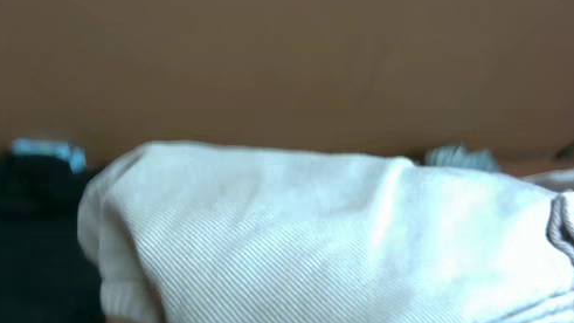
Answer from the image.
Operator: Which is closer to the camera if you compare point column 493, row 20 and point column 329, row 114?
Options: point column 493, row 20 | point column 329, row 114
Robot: point column 493, row 20
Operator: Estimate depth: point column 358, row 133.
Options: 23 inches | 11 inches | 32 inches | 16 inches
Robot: 32 inches
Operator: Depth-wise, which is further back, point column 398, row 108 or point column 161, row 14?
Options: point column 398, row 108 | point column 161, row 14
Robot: point column 398, row 108
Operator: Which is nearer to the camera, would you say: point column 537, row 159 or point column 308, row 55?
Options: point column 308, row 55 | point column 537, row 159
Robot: point column 308, row 55
